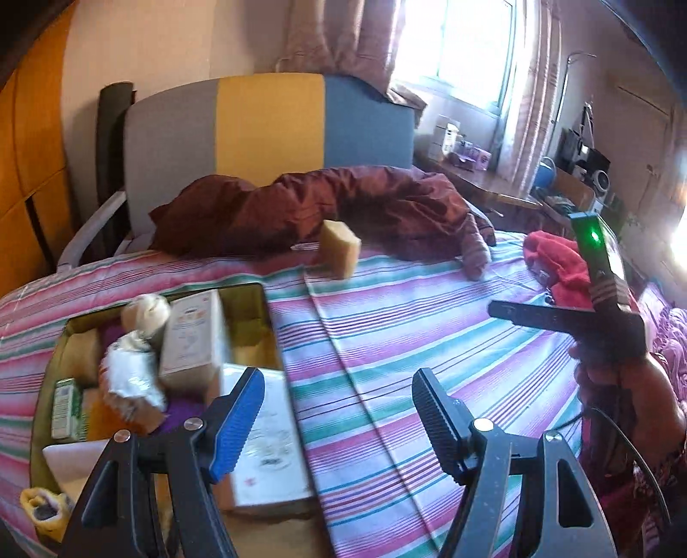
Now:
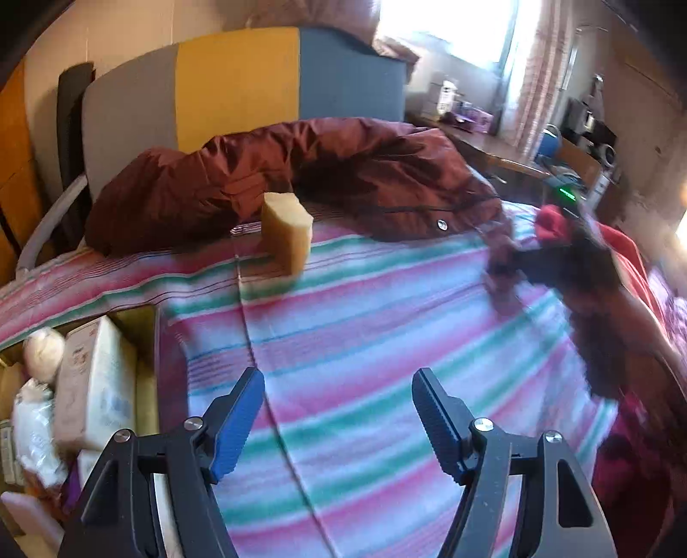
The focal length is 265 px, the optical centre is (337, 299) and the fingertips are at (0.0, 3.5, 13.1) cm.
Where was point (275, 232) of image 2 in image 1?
[333, 248]
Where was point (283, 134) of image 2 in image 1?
[333, 177]
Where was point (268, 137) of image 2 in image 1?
[323, 178]
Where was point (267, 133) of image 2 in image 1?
[321, 175]
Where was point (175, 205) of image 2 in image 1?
[256, 222]
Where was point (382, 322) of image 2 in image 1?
[409, 311]
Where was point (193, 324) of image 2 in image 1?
[276, 306]
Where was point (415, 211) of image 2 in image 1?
[426, 238]
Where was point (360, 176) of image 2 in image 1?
[386, 212]
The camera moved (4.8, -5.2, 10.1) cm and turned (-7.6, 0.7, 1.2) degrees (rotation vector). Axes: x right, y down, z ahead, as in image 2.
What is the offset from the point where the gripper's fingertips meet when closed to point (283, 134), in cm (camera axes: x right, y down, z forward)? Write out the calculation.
Same point in image 1: (333, 177)
Lens distortion: too large to triangulate
Depth by eye: about 25.8 cm
Right of the camera: about -6.3 cm
Down from the camera: about -19.2 cm
From the fingertips = (right, down, depth) - fingertips = (-6.3, -19.2, 25.8) - (0.0, 3.5, 13.1) = (-6.3, -22.7, 12.7) cm
Is that point where the fingertips would close? no
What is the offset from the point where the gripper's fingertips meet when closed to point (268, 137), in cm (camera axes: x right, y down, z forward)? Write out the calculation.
Same point in image 1: (323, 178)
Lens distortion: too large to triangulate
Depth by eye: about 25.0 cm
Right of the camera: about -7.8 cm
Down from the camera: about -18.4 cm
From the fingertips = (right, down, depth) - fingertips = (-7.8, -18.4, 25.0) - (0.0, 3.5, 13.1) = (-7.8, -21.9, 11.9) cm
Is that point where the fingertips would close? no
